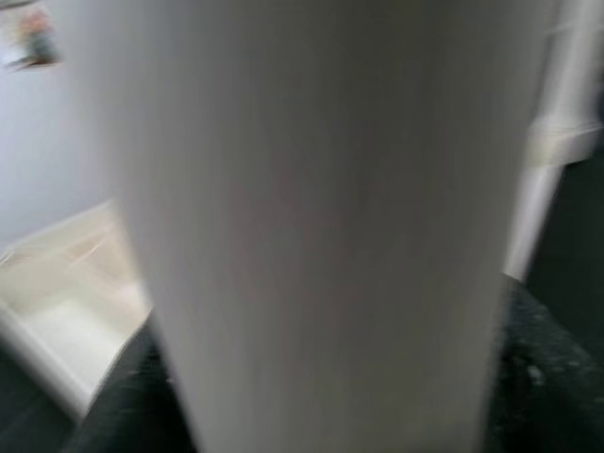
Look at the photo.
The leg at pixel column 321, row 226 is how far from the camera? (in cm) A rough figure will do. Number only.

5

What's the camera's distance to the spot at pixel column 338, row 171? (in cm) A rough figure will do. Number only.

5

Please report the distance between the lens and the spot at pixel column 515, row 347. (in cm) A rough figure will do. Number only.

6

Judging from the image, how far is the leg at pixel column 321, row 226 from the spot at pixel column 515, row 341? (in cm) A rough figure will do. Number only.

4

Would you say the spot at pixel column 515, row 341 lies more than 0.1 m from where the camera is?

Nope

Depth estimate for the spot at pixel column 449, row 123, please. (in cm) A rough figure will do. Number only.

4

